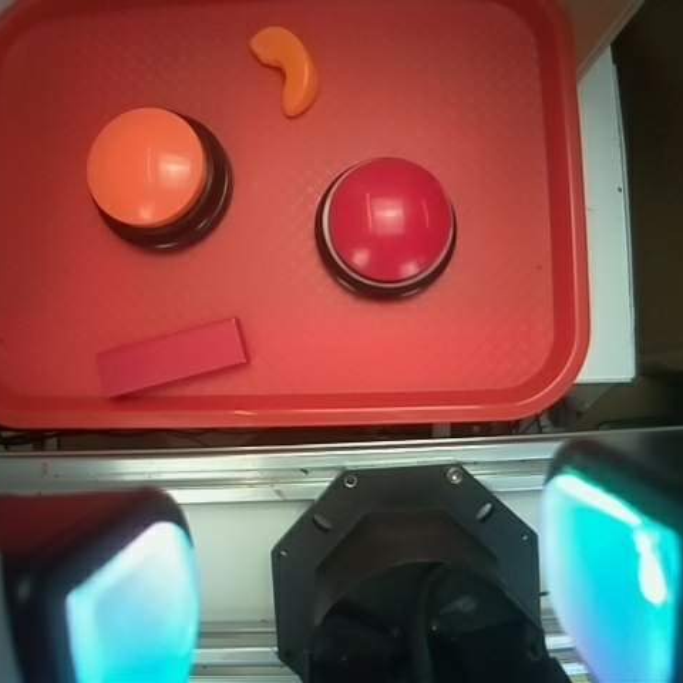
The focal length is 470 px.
Side to side, the width of the block is about 2.7 cm.
The longest visible dimension of the block is 9.0 cm.
The block has a depth from the camera of 28.0 cm.
